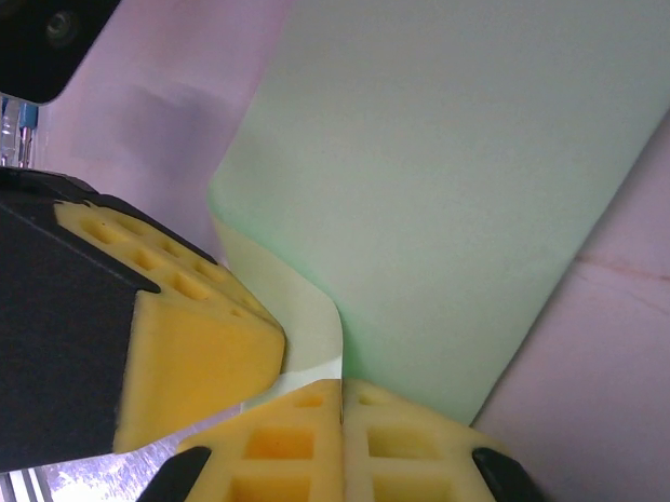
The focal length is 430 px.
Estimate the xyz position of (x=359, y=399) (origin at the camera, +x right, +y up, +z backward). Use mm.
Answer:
(5, -28, -81)

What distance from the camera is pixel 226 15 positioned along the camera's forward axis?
0.143 m

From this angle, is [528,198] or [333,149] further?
[333,149]

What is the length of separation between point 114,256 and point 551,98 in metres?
0.089

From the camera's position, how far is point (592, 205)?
0.068 m

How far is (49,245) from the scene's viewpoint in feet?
0.264

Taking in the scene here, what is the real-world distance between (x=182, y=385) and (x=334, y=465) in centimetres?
4.5

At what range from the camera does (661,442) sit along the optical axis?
6.1cm

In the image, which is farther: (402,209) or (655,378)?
(402,209)

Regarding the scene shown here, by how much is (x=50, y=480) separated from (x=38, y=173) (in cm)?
19.7

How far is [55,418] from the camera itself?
8.4 centimetres

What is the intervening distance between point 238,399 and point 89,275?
0.145ft

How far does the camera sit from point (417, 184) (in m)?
0.090

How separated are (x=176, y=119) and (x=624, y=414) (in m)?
0.160

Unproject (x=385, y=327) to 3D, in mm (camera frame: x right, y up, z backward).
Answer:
(11, -17, -93)

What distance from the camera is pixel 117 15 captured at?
8.10 inches

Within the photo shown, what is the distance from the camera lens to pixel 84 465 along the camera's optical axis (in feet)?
0.640

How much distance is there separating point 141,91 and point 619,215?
0.184 meters

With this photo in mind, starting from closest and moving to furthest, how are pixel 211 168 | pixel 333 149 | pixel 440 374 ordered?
pixel 440 374 → pixel 333 149 → pixel 211 168

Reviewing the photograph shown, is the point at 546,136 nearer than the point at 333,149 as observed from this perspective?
Yes

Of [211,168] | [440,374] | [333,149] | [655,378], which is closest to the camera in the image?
[655,378]

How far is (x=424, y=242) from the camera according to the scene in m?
0.088

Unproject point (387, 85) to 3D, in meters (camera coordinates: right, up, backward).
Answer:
(0.012, 0.038, -0.097)
